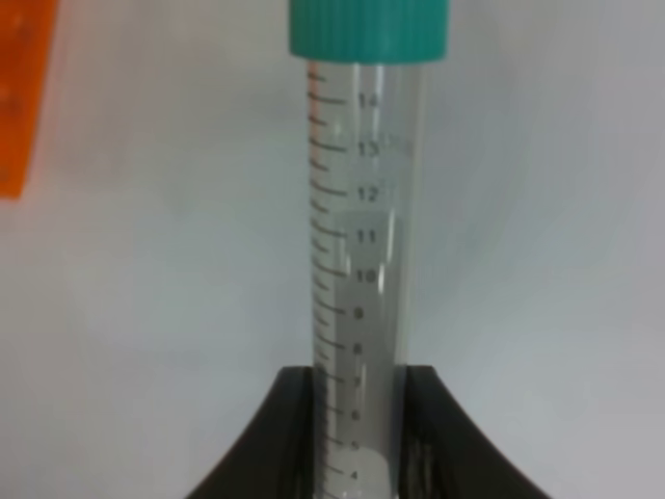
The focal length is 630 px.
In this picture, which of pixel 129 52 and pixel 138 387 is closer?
pixel 138 387

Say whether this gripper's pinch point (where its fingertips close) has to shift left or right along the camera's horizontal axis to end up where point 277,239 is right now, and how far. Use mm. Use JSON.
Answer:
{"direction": "left", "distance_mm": 32}

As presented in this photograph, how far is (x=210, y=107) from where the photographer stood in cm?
31.4

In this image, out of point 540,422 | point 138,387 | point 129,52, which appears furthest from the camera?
point 540,422

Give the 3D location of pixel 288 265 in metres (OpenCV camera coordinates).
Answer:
(-0.024, 0.008, 0.326)

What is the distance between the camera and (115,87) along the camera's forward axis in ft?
1.021

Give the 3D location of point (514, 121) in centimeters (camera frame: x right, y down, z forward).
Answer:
(9.0, -6.5, 31.9)

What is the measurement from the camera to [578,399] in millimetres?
102

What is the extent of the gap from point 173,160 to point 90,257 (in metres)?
0.065

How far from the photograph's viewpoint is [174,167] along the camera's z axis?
1.042 feet

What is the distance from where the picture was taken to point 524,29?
1.027 feet

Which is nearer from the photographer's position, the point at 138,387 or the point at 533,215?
the point at 138,387

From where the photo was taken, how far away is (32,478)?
0.082 m

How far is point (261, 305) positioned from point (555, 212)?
0.521ft

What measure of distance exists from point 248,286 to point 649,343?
0.213m

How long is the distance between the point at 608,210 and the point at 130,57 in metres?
0.251

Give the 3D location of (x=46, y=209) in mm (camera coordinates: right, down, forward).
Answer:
(-144, -20, 319)

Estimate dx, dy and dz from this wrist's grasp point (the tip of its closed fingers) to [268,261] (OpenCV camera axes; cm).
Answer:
(-3.7, -2.4, 20.6)

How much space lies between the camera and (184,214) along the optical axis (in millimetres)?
321

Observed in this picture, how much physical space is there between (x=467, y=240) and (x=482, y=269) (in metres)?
0.018

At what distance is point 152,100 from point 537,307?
8.76 inches

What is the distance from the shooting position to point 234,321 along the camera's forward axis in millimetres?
330

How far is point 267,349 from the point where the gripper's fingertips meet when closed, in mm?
217

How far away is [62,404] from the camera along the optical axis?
33.3cm

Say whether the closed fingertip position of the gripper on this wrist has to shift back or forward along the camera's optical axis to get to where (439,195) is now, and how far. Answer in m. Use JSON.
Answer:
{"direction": "forward", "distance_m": 0.203}

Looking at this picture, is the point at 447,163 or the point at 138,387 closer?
the point at 138,387

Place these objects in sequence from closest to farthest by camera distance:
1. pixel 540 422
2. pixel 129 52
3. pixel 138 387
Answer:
pixel 138 387 < pixel 129 52 < pixel 540 422
